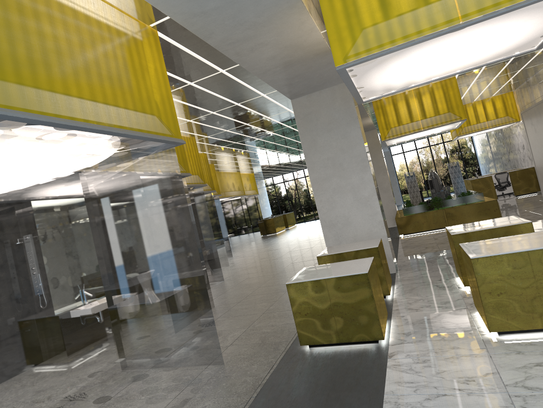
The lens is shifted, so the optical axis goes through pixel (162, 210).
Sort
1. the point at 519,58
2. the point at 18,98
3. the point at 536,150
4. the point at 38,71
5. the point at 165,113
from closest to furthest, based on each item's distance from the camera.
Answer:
1. the point at 18,98
2. the point at 38,71
3. the point at 165,113
4. the point at 519,58
5. the point at 536,150

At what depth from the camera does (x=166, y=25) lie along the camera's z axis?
25.8 feet

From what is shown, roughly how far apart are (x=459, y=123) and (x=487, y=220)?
11.2 metres

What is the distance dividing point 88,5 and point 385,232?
9902 mm

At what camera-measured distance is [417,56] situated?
670 cm

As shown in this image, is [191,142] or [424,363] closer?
[424,363]

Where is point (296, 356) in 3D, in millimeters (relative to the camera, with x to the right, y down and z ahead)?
(2185, 2354, 7345)

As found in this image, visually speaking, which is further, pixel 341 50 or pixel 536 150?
pixel 536 150

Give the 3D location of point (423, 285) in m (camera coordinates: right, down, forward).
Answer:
(5.86, 1.67, 10.14)

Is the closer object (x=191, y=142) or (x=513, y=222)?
(x=513, y=222)

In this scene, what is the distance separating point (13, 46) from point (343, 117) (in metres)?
10.3

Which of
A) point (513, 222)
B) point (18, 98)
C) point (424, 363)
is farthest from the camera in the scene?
point (513, 222)

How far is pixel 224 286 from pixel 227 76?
812 cm

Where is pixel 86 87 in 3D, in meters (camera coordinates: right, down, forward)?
(-0.95, -1.55, 5.73)

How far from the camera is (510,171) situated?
84.8 ft

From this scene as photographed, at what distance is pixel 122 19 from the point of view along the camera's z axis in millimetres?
6996

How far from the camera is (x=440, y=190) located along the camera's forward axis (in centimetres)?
2054

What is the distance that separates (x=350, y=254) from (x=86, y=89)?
6965 mm

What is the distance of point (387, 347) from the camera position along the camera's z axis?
22.4ft

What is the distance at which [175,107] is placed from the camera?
43.5ft

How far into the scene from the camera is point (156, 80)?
24.8 feet

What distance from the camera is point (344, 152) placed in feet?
41.4

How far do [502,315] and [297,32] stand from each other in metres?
5.43
